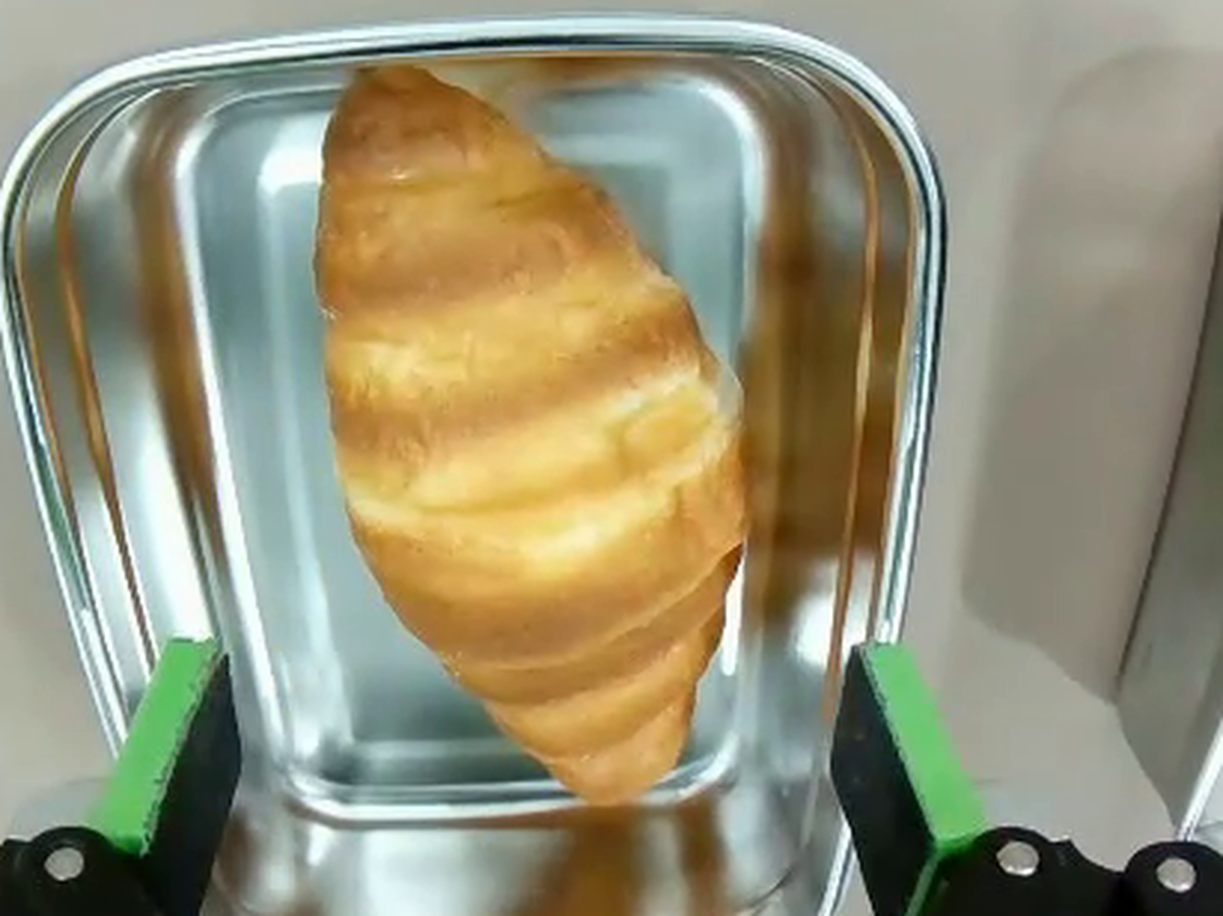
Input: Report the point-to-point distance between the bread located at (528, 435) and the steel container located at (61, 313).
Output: about 71 millimetres
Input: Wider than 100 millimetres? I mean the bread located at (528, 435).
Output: no
